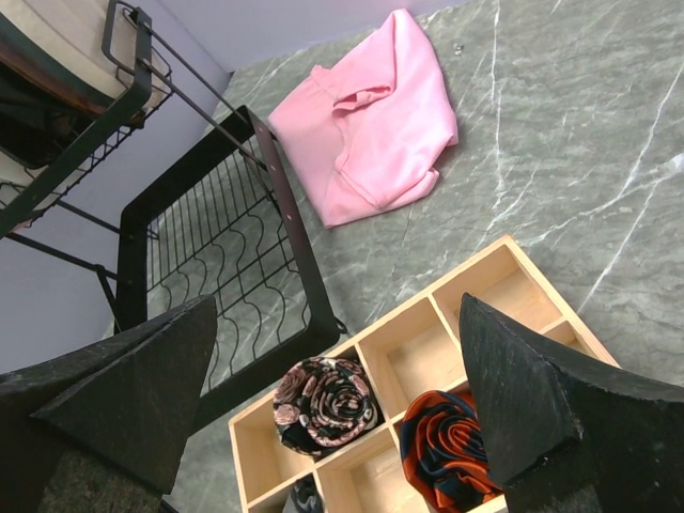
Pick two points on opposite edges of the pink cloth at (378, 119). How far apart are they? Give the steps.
Actual size ≈ 22.4 cm
Endpoints: (292, 164), (444, 85)
Size in the image = sqrt((444 - 292)^2 + (164 - 85)^2) = 171 px
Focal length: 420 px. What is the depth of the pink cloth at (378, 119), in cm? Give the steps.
Distance from the camera = focal length * actual size / size in the image = 420 * 22.4 / 171 = 55.0 cm
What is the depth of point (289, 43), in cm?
75.1
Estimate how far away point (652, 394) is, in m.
0.062
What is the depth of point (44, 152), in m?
0.383
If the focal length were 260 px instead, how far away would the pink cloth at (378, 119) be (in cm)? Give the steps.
Distance from the camera = focal length * actual size / size in the image = 260 * 22.4 / 171 = 34.1 cm
